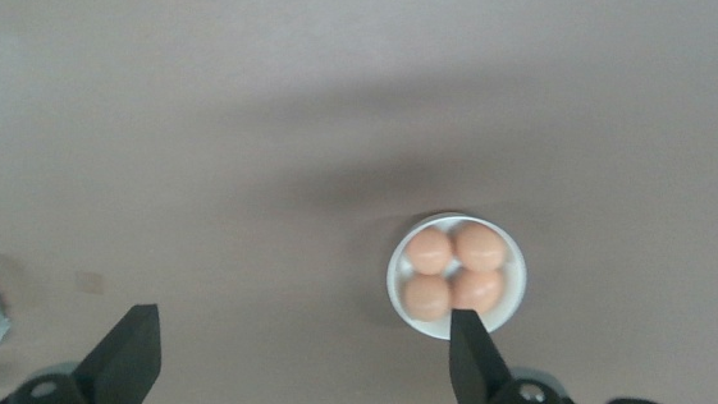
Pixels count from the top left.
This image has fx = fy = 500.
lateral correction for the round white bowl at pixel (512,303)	Right
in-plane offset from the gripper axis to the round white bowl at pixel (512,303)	0.166 metres right / 0.119 metres down
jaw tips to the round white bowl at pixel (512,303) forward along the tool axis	0.265 metres
